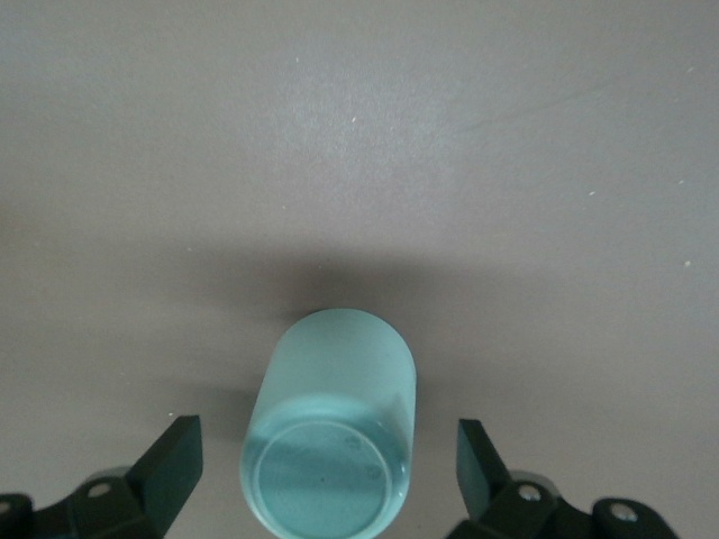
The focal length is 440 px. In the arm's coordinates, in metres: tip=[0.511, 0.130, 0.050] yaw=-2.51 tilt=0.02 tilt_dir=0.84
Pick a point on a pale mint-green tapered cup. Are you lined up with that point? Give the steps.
Pale mint-green tapered cup: pixel (328, 432)
Where the gripper would land: (333, 429)
Offset right in the picture ≈ 0.001 m
Offset up in the picture ≈ 0.013 m
Picture right, in the arm's axes = (cos(yaw), sin(yaw)) = (cos(-2.51), sin(-2.51)) = (-0.807, -0.590)
Picture up, in the arm's axes = (-sin(yaw), cos(yaw)) = (0.590, -0.807)
Move = offset right × picture right + offset up × picture up = 0.001 × (-0.807, -0.590) + 0.013 × (0.590, -0.807) = (0.007, -0.011) m
Target = tip + move = (0.511, 0.130) + (0.007, -0.011) = (0.518, 0.119) m
Length of the move = √(0.007² + (-0.011)²) = 0.013 m
Lined up (within 0.02 m)? 0.013 < 0.02, so yes
